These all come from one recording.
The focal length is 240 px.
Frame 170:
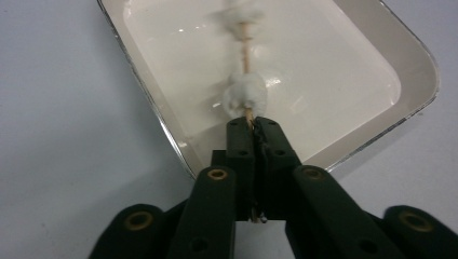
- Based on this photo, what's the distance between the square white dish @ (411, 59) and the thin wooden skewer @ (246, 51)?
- Approximately 0.099 m.
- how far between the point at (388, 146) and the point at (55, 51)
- Approximately 0.189 m.
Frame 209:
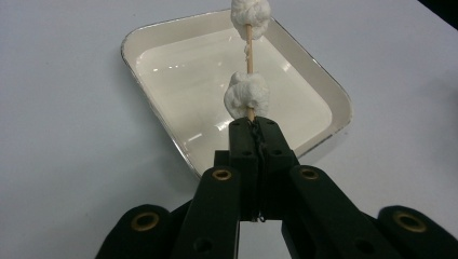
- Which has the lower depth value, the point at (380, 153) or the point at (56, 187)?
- The point at (56, 187).
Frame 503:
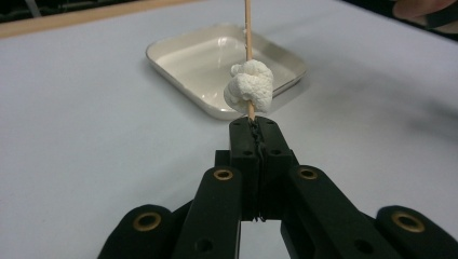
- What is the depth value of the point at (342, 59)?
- Approximately 0.338 m.
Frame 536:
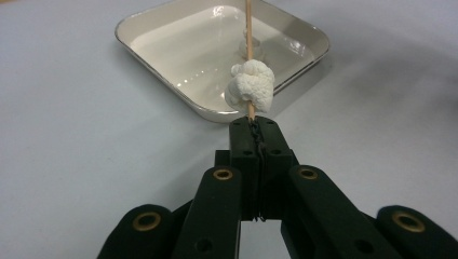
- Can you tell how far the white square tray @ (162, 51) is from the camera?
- Approximately 0.215 m.
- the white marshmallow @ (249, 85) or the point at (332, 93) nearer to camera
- The white marshmallow @ (249, 85).
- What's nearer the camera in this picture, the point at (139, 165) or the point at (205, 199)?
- The point at (205, 199).
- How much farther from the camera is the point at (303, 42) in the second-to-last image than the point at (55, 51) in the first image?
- 0.238 m.
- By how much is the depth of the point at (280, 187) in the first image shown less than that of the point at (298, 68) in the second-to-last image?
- 0.213 m.
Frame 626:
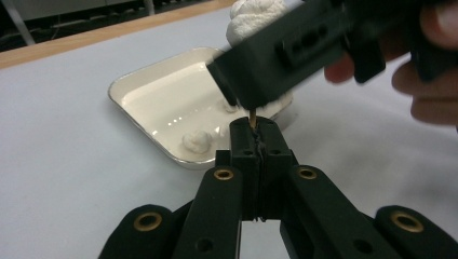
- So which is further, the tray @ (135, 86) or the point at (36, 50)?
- The point at (36, 50).
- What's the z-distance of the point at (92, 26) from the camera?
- Approximately 1.749 m.
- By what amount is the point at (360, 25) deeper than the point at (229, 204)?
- Approximately 0.034 m.
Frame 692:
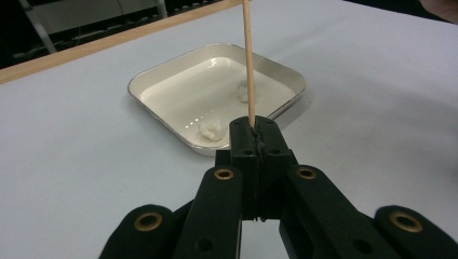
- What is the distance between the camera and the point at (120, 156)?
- Approximately 0.206 m.
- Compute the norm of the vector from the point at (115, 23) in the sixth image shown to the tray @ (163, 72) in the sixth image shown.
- Approximately 2.020 m.
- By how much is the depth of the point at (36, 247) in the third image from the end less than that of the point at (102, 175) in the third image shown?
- 0.060 m.
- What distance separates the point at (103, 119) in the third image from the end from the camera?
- Approximately 0.168 m.
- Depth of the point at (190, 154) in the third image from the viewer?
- Approximately 0.198 m.
